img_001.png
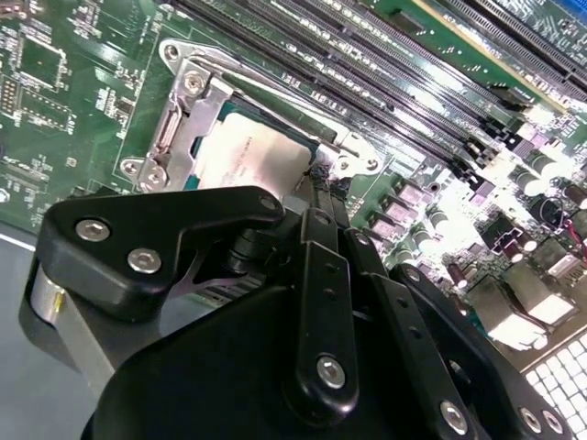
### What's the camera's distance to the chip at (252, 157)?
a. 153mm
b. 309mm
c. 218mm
a

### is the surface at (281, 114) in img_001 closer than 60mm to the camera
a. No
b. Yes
a

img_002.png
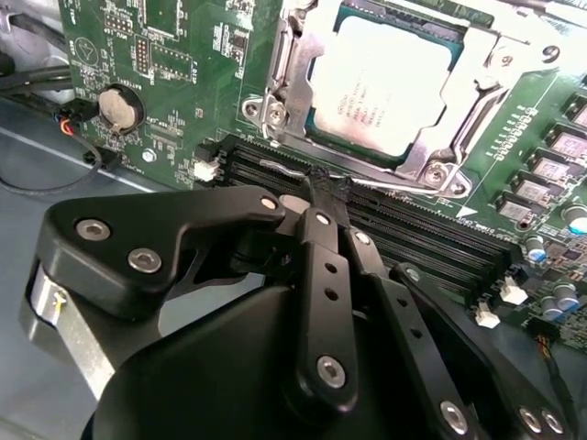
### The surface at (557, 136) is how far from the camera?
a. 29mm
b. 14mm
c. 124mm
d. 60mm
c

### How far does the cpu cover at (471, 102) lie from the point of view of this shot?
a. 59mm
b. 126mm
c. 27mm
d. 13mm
b

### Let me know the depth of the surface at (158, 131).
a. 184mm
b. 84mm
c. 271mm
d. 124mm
a

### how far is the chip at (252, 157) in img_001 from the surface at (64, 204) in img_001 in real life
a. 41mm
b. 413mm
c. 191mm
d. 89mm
d

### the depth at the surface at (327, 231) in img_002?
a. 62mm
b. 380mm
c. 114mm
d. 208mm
c

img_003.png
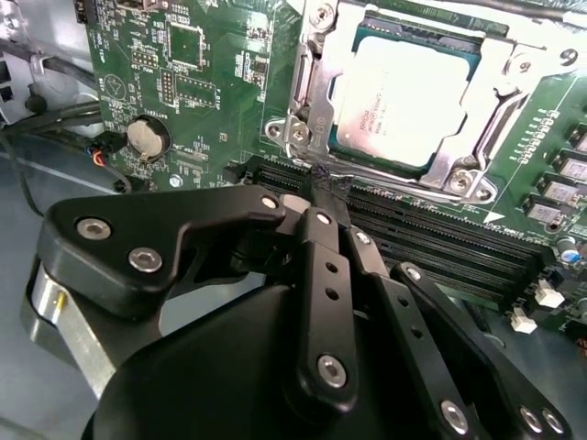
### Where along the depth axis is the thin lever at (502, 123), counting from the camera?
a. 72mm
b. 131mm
b

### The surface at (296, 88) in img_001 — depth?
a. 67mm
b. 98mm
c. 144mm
c

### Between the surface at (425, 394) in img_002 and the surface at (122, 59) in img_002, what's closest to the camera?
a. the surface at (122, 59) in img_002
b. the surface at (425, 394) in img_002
b

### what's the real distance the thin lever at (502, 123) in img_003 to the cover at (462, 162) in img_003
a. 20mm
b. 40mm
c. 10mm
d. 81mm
a

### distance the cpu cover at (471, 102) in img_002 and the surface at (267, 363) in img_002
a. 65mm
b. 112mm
b

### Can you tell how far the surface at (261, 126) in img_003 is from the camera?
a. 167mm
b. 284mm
a

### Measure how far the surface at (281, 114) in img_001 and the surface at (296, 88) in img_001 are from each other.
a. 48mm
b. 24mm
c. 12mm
c

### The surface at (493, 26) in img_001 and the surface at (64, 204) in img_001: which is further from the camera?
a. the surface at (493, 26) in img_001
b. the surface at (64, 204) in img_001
a

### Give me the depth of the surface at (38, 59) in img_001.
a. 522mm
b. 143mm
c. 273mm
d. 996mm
b

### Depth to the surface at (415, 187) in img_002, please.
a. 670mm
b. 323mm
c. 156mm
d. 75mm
c

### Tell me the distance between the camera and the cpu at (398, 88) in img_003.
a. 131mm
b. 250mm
a

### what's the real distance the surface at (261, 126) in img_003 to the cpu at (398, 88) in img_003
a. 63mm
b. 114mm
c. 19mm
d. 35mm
a

